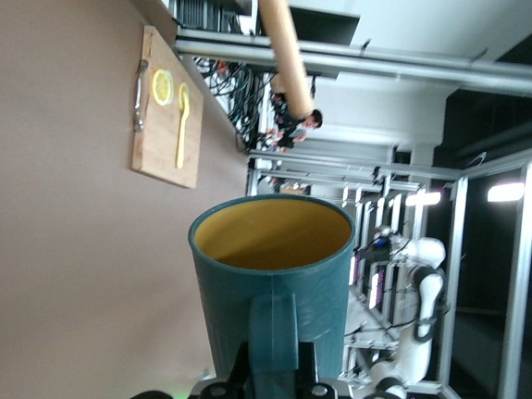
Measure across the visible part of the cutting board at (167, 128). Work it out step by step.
Physical size ≈ 24.7 cm
Edge pixels: (163, 179), (175, 55)
Size in the image = √((175 - 163)² + (179 - 55)²) = 125 px
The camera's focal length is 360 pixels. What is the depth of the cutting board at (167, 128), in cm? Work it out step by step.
Depth = focal length · physical size / size in the image = 360 · 24.7 / 125 = 71.1 cm
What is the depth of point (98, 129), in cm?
48.2
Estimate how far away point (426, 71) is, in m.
0.685
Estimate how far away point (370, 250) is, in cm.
117.3
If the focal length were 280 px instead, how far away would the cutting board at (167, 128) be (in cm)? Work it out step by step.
Depth = focal length · physical size / size in the image = 280 · 24.7 / 125 = 55.3 cm
